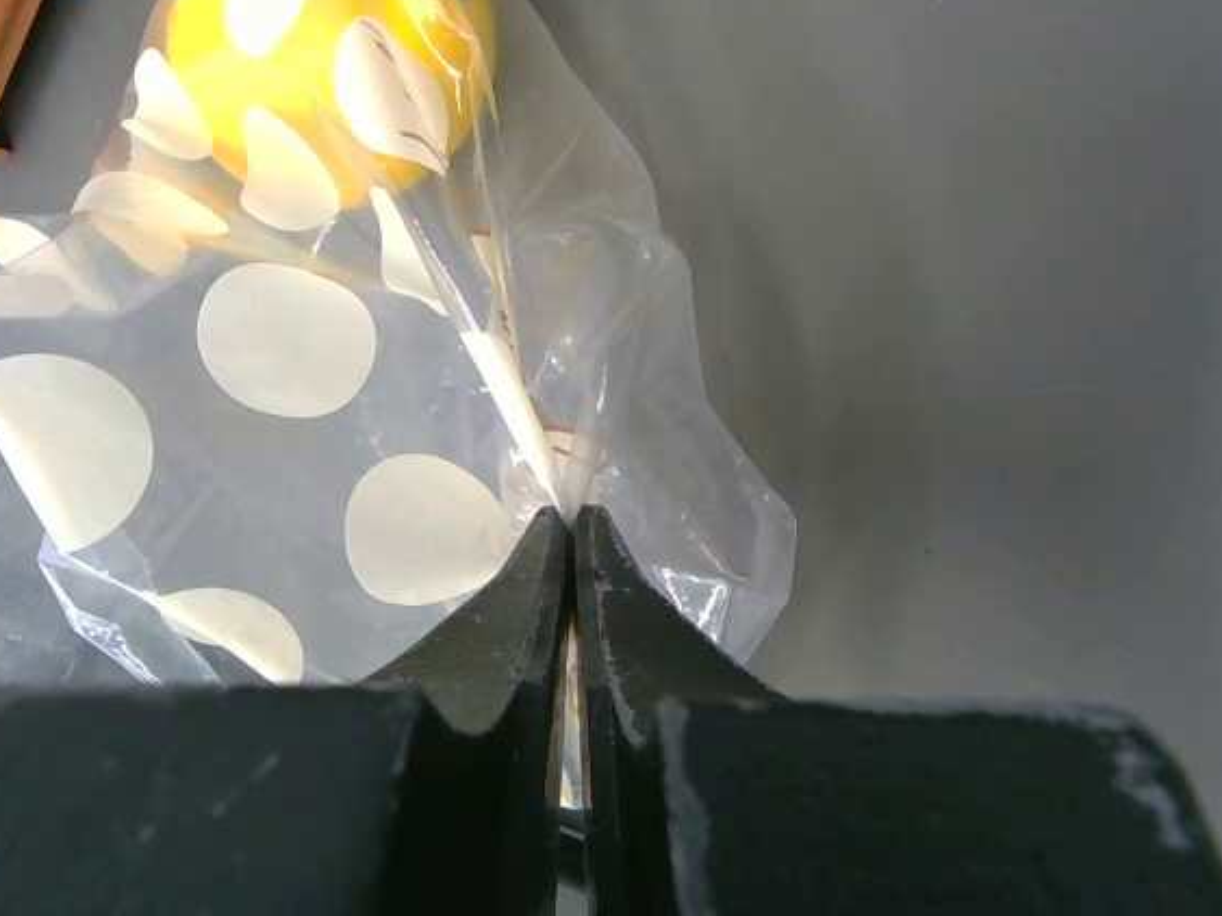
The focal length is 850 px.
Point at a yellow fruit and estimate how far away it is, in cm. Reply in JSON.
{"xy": [337, 11], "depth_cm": 15.7}
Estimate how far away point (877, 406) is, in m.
0.164
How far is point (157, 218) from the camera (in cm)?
18.3
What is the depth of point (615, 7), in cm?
18.7
